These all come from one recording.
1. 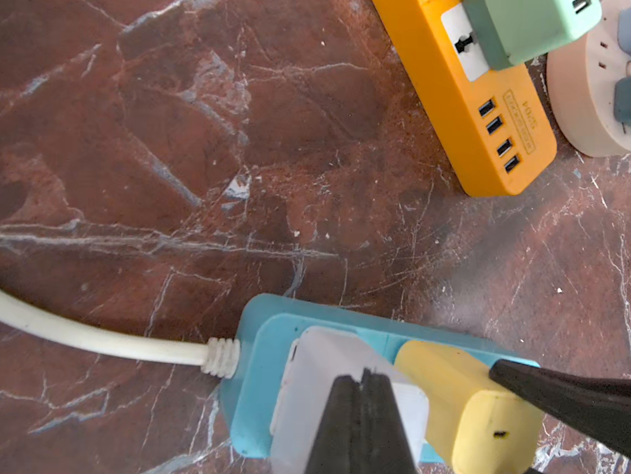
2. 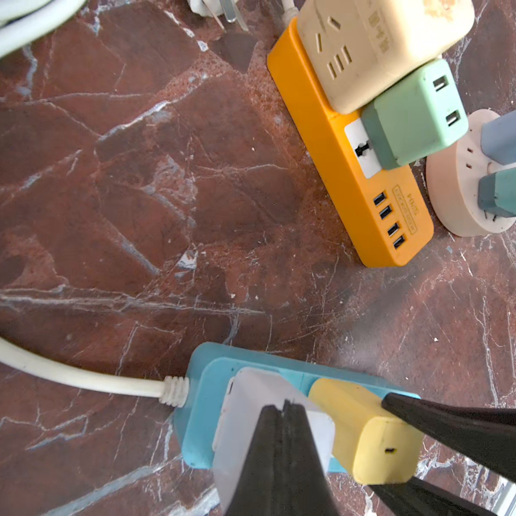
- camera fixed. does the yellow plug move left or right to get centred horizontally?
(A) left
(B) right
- A
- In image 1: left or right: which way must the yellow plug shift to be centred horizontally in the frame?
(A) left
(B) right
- A
